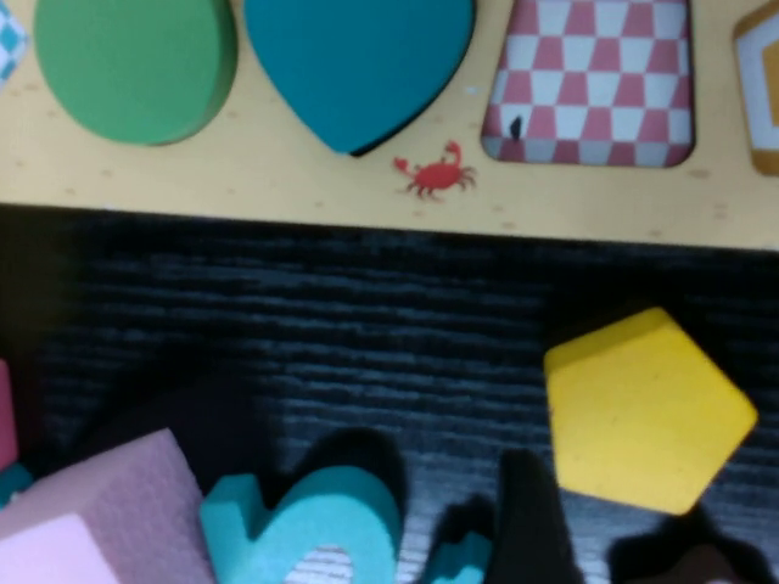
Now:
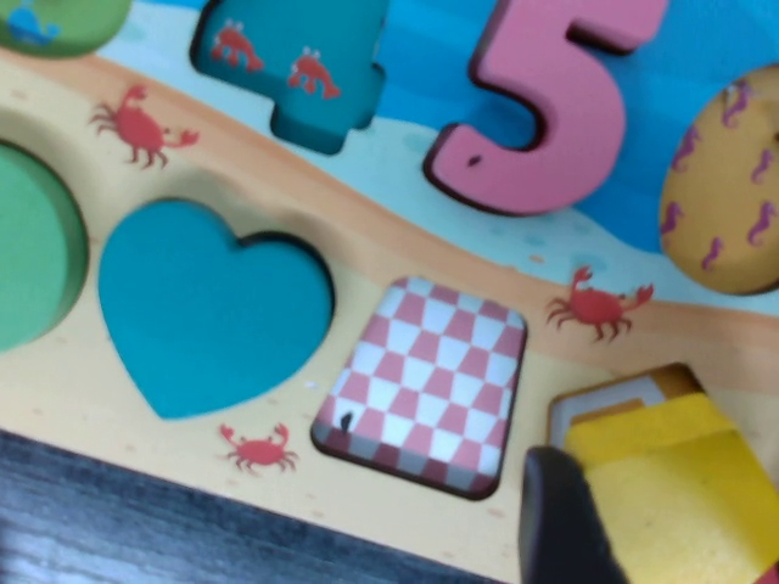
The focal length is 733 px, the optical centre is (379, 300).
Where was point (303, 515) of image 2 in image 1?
[496, 229]
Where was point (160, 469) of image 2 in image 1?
[350, 218]
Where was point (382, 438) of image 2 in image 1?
[558, 135]
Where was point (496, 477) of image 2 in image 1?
[691, 141]
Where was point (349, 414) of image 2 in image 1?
[517, 119]
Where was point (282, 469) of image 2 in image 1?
[463, 187]
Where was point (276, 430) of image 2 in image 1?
[448, 148]
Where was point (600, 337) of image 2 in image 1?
out of view
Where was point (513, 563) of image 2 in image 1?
[730, 223]
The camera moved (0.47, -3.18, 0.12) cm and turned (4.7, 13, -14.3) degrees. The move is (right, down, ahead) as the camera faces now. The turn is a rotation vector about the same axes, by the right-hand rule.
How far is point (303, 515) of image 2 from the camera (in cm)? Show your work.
Match in image 1: (496, 229)
Lens distortion: small
Corrected for the turn = (496, 229) rotated by (-4.7, -13, 14.3) degrees = (336, 300)
Parallax in y = 300 - 515 = -215 px
Pixels from centre = 300 - 300 = 0 px
Depth = (focal length * move down - pixels from centre * move ahead) / parallax = (733 * (-3.18) - 0 * 0.12) / (-215) = (-2330.94 - 0) / (-215) = -2330.94 / (-215) = 10.8 cm
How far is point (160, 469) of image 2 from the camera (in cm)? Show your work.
Match in image 1: (350, 218)
Lens distortion: small
Corrected for the turn = (350, 218) rotated by (-4.7, -13, 14.3) degrees = (196, 251)
Parallax in y = 251 - 469 = -218 px
Pixels from centre = 251 - 300 = -49 px
Depth = (focal length * move down - pixels from centre * move ahead) / parallax = (733 * (-3.18) - (-49) * 0.12) / (-218) = (-2330.94 - (-5.88)) / (-218) = -2325.06 / (-218) = 10.7 cm
